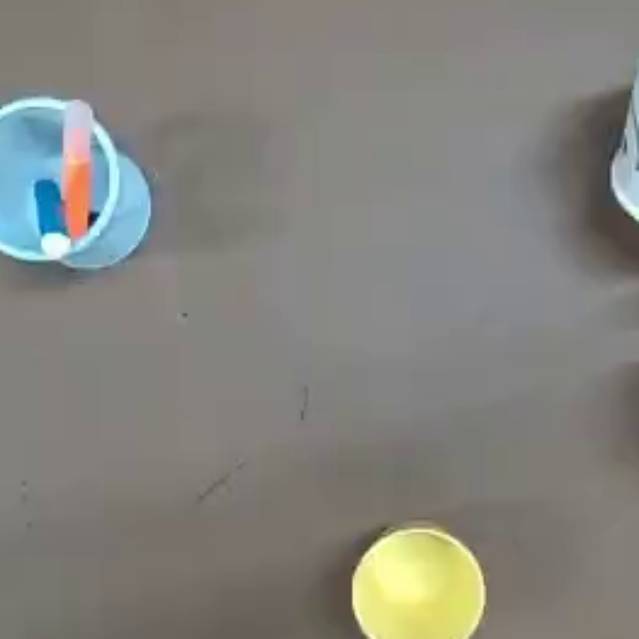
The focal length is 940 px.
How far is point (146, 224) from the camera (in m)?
0.612
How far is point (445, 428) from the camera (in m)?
0.618
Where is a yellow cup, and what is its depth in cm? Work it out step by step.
Position in the image: (421, 591)
Endpoints: (351, 594), (487, 594)
Apparent size = 487 − 351 = 136 px
Real size ≈ 7.9 cm
Depth = focal length × real size ÷ apparent size = 940 × 7.9 ÷ 136 = 54.6 cm
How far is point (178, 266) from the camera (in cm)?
61.7
